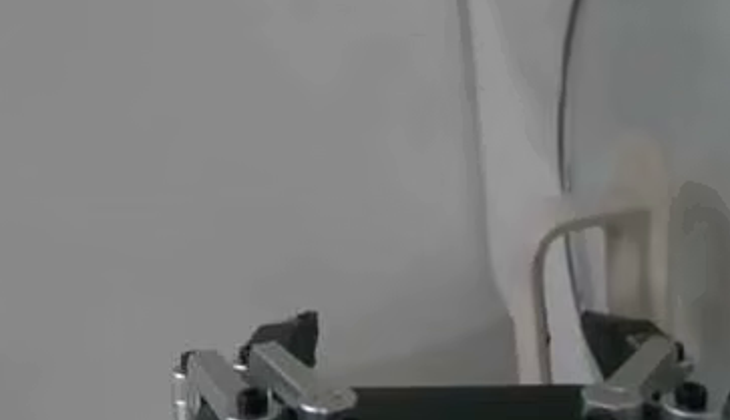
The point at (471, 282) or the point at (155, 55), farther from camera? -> That would be the point at (471, 282).
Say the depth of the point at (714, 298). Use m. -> Estimated at 0.237 m.
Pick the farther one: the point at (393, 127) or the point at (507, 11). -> The point at (393, 127) is more distant.
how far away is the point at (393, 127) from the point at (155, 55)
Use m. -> 0.200 m
